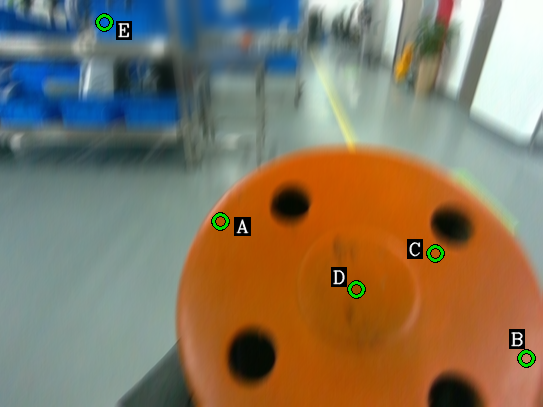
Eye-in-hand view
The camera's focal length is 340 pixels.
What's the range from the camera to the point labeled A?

80 mm.

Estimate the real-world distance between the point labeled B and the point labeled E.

2530 mm.

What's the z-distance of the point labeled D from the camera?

70 mm.

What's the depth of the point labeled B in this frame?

63 mm.

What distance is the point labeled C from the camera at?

74 mm.

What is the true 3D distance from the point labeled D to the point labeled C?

20 mm.

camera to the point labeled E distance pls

2027 mm.

